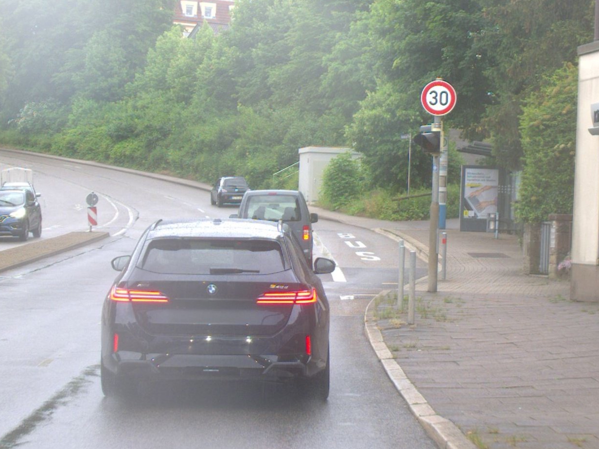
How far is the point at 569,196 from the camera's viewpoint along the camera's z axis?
113 feet

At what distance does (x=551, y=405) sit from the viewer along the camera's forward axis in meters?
13.2

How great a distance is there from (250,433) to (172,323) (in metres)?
1.01

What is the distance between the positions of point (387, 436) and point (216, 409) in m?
1.31

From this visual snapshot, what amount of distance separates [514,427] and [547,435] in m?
0.36

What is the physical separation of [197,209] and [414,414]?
2.27 m

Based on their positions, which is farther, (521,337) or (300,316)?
(521,337)

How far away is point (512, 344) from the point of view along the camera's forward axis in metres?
18.2

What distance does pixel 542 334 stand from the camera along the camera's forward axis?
63.1 feet

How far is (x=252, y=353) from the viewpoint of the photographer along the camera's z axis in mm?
12450

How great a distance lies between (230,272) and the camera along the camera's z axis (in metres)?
12.6

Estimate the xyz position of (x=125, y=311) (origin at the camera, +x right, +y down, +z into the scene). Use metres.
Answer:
(-1.31, 0.65, 12.53)

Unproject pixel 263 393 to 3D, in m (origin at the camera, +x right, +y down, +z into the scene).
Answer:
(-0.27, 1.26, 12.49)

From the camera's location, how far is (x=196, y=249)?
41.2ft

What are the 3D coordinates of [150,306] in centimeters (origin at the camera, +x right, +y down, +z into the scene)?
(-113, 62, 1254)

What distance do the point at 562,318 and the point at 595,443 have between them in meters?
10.7

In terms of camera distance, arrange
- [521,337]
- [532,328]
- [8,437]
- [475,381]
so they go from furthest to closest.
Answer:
1. [532,328]
2. [521,337]
3. [475,381]
4. [8,437]

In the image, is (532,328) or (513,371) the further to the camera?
(532,328)

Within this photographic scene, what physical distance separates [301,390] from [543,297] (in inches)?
551

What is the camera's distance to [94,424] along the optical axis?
39.6 ft

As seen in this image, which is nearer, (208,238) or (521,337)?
(208,238)

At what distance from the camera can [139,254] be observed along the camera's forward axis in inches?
495

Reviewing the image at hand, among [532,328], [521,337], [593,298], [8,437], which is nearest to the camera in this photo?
[8,437]
